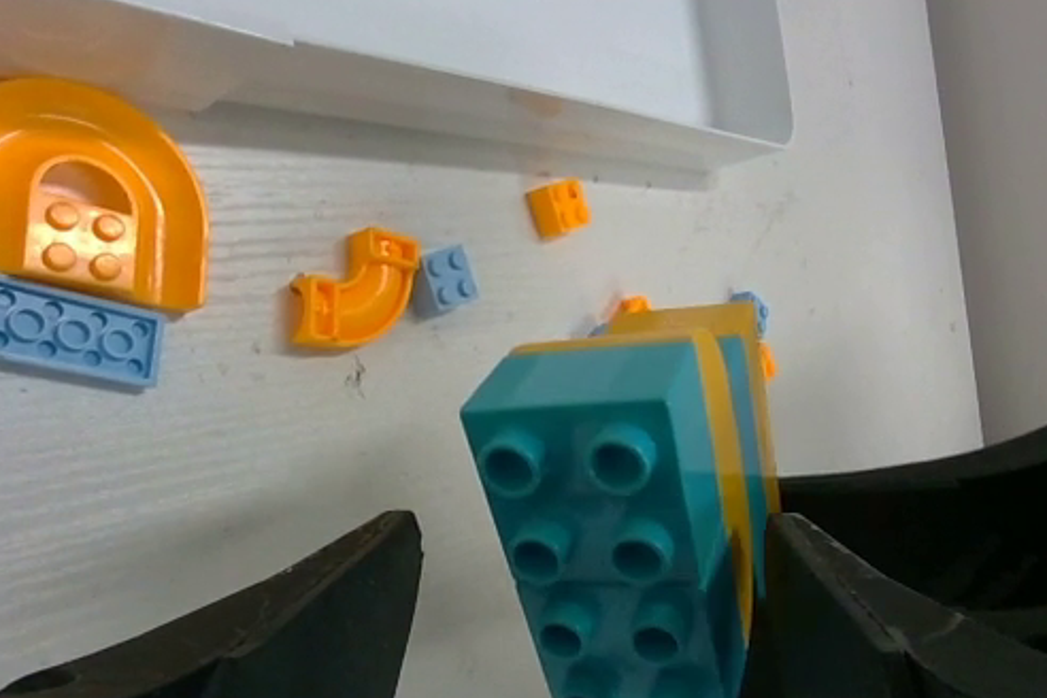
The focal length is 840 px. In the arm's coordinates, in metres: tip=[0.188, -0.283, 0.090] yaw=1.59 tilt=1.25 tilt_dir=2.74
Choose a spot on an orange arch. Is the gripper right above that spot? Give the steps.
Orange arch: pixel (18, 226)
Going straight down, the gripper lands at: (601, 530)
Gap right in the picture ~ -0.073 m
Gap up in the picture ~ 0.056 m
Picture right, in the arm's axes = (cos(yaw), sin(yaw)) = (cos(1.59), sin(1.59)) = (-0.019, 1.000)
Picture up, in the arm's axes = (-sin(yaw), cos(yaw)) = (-1.000, -0.019)
Move = gap right * picture right + gap up * picture up = -0.073 * (-0.019, 1.000) + 0.056 * (-1.000, -0.019) = (-0.055, -0.074) m
Goal = tip + move = (0.188, -0.283) + (-0.055, -0.074) = (0.133, -0.357) m
Distance to move = sqrt((-0.055)**2 + (-0.074)**2) = 0.092 m
Lined up (within 0.02 m)? 0.092 >= 0.02, so no
